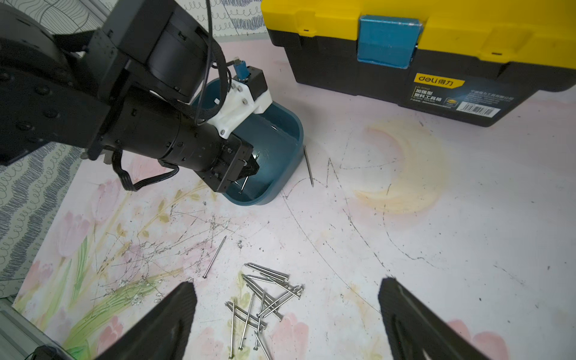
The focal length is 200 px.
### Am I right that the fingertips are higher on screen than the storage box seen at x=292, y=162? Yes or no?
no

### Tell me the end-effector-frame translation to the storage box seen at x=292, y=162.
right 0.009 m, down 0.033 m, forward 0.224 m

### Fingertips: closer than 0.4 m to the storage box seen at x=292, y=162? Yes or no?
yes

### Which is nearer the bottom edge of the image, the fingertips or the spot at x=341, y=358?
the spot at x=341, y=358

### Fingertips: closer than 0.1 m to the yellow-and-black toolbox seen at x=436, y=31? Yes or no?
no

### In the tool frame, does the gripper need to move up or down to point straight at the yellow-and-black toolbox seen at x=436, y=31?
up

